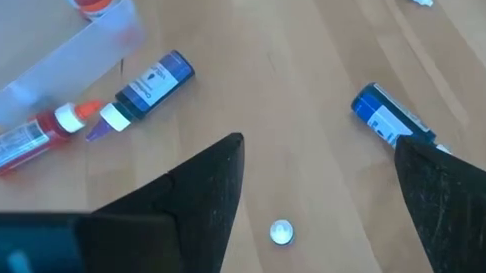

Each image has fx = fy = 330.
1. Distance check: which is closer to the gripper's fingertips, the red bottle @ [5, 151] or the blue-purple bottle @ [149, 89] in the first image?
blue-purple bottle
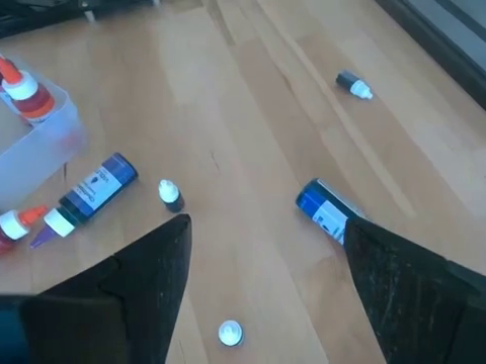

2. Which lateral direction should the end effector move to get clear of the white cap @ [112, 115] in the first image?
right
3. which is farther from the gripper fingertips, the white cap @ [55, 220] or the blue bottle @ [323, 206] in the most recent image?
white cap
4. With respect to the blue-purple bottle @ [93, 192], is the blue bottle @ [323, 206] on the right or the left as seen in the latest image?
right
